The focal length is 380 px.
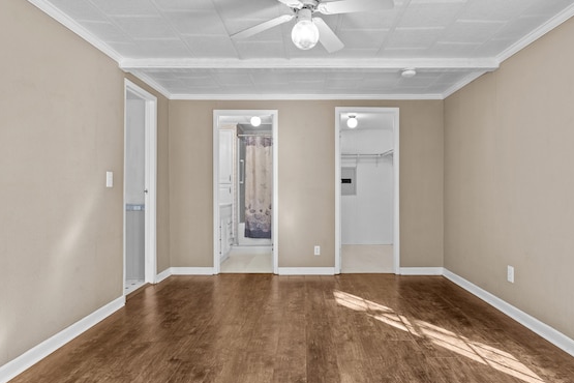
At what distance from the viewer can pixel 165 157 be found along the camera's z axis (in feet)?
16.6

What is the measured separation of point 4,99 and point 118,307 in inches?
85.6

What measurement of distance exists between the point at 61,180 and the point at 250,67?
2.00 meters

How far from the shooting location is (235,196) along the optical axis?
7009 millimetres

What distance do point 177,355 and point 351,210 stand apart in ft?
18.7

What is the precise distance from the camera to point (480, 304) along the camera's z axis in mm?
3764

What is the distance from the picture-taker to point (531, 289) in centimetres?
315

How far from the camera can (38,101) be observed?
101 inches

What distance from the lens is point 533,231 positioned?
3.14 metres

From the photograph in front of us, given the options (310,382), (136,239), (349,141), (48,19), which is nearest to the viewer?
(310,382)

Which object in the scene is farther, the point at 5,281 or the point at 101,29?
the point at 101,29

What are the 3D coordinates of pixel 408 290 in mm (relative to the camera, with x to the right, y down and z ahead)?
(1373, 1119, 4329)

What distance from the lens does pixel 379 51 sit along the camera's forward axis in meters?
3.56

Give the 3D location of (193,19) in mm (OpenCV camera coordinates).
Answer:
(-710, -1315, 2903)

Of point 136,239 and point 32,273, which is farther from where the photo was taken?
point 136,239

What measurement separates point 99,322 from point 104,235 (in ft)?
2.45

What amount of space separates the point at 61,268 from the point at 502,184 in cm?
384

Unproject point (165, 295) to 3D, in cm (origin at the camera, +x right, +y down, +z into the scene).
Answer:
(-131, 112, 413)

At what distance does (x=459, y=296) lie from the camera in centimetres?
406

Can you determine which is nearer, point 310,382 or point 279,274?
point 310,382

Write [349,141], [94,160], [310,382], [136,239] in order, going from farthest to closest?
[349,141]
[136,239]
[94,160]
[310,382]

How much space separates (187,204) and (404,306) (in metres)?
3.03

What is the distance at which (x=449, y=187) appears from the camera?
4901mm
